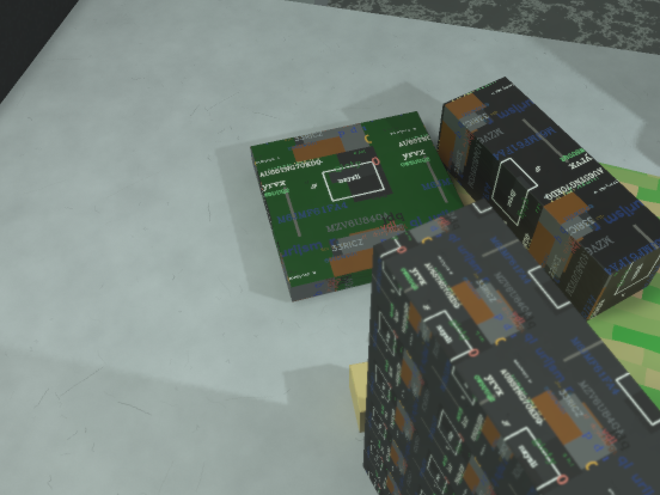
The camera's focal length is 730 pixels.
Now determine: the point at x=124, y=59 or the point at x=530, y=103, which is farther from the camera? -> The point at x=124, y=59 is more distant.
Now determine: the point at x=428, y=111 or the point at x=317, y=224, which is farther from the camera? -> The point at x=428, y=111 is more distant.
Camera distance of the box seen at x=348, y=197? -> Estimated at 668 mm.
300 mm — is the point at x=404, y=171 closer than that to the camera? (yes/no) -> No
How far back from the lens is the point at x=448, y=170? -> It's roughly 714 mm from the lens.
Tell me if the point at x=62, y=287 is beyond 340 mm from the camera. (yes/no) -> Yes
